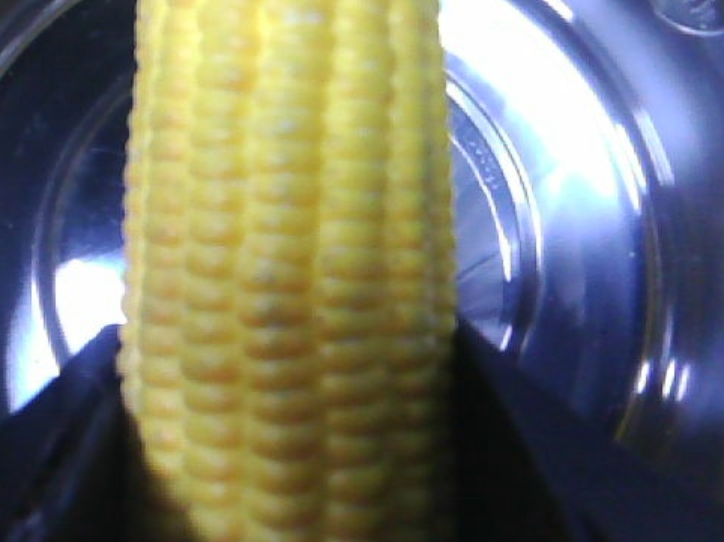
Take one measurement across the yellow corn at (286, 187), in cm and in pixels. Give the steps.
Physical size: about 4.2 cm
Endpoints: (126, 187), (451, 187)
Size in the image = 451 - 126 = 325 px
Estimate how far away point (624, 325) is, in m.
0.178
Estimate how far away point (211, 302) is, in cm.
8.2
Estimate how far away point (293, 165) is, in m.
0.083
